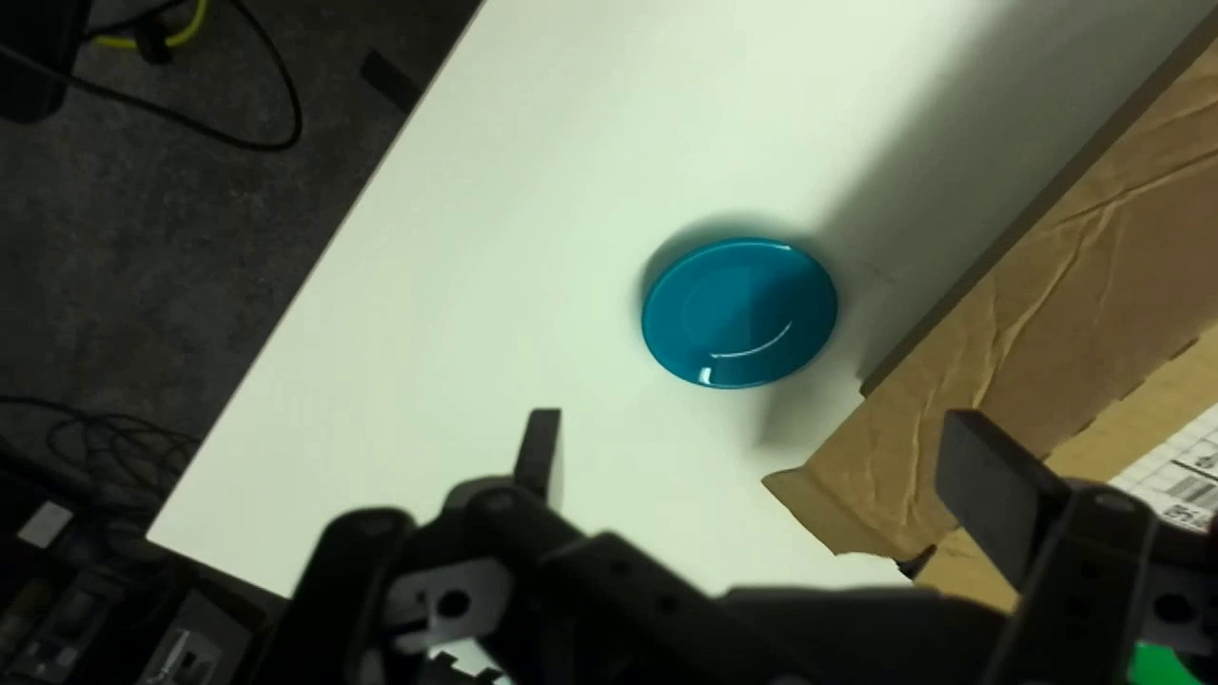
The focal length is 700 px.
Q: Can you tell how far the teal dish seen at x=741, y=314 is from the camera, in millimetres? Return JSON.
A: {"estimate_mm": 369}
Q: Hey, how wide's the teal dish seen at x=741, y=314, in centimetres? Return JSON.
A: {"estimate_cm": 10.2}
